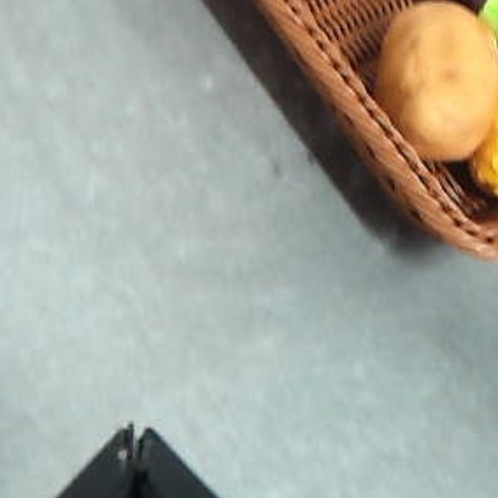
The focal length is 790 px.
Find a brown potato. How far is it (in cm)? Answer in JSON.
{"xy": [441, 55], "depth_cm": 37.2}
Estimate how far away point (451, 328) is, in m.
0.409
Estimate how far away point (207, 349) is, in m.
0.368
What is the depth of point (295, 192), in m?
0.422
